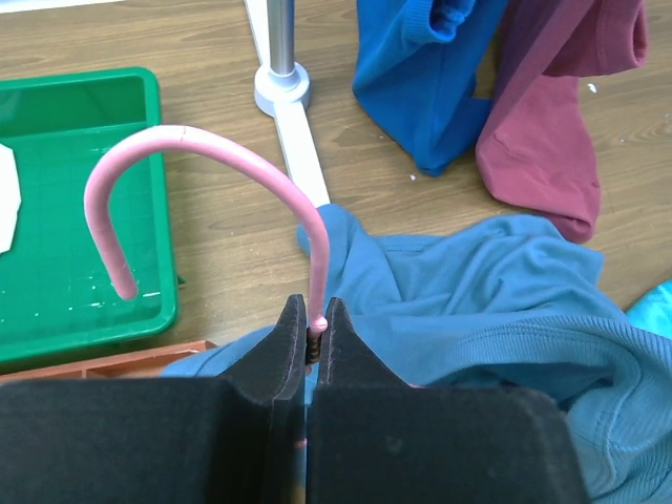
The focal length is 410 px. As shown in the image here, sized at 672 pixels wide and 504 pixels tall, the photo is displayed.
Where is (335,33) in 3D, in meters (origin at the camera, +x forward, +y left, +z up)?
(0.487, 0.004, 0.267)

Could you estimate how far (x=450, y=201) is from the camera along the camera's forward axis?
0.426 metres

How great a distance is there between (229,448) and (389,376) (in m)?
0.045

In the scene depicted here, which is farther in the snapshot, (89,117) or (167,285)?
(89,117)

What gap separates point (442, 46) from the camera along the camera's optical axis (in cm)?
31.1

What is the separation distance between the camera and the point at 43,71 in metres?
0.437

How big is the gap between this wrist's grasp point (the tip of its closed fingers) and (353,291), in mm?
216

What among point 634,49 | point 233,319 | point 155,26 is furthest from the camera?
point 155,26

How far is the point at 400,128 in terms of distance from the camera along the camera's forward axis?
1.336ft

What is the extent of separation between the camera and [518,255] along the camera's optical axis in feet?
1.233

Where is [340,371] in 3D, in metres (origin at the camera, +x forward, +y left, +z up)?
(0.083, 0.000, -0.023)

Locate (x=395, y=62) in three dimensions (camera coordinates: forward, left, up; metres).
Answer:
(0.312, -0.043, 0.149)

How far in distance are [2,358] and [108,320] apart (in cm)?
8.2

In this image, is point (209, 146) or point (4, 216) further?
point (4, 216)

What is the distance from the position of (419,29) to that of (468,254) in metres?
0.214

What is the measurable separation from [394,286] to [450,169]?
0.156 meters

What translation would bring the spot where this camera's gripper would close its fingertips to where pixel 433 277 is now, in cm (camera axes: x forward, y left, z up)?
(23.0, -9.3, 0.0)

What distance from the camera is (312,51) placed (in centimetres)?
47.4

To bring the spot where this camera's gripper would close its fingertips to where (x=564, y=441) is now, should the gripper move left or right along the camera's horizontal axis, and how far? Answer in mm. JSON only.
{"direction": "right", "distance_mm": 24}

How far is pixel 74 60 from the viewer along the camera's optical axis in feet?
1.458

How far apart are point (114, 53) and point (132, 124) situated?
0.344 ft

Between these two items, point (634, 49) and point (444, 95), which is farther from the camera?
point (444, 95)

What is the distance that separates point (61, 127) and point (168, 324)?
0.256 metres

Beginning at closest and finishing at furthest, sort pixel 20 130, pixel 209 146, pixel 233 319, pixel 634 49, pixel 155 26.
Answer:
pixel 209 146
pixel 634 49
pixel 233 319
pixel 20 130
pixel 155 26

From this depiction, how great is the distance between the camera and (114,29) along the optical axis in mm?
462

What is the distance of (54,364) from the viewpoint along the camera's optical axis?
0.315 meters

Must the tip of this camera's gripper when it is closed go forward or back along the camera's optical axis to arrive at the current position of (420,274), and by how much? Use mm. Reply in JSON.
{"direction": "forward", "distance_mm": 228}
